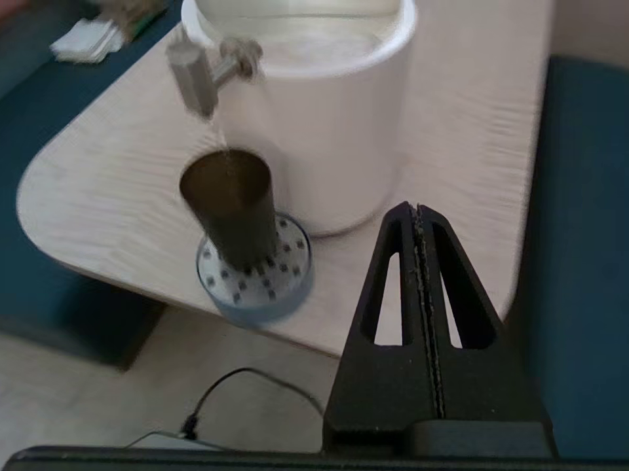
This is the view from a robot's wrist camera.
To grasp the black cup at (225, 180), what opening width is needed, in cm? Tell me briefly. The black cup at (225, 180) is approximately 6.8 cm in width.
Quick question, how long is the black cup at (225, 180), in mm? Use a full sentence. The true length of the black cup at (225, 180), not its pixel size, is 115 mm.
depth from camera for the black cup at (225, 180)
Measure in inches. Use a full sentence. From the viewpoint of this photo, the black cup at (225, 180) is 15.1 in away.
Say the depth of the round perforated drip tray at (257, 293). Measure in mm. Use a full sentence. The camera sees the round perforated drip tray at (257, 293) at a depth of 424 mm.
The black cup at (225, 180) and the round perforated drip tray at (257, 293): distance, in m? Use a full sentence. The actual distance between the black cup at (225, 180) and the round perforated drip tray at (257, 293) is close to 0.118 m.
